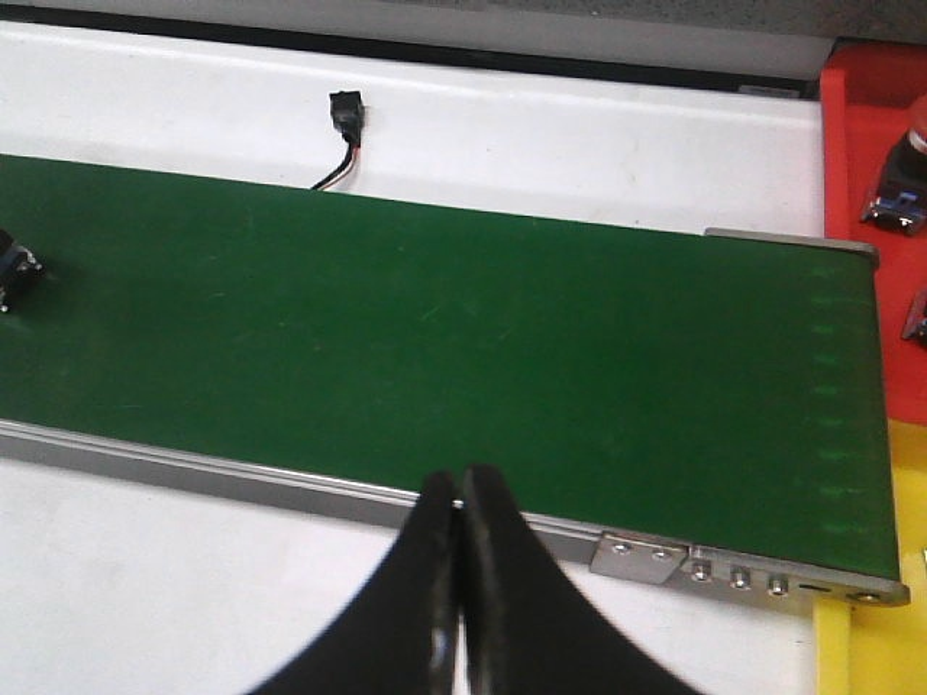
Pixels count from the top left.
(1) How far are the fingers' ends from the yellow tray at column 869, row 653? [centimeters] Just the number.
Solution: 28.7
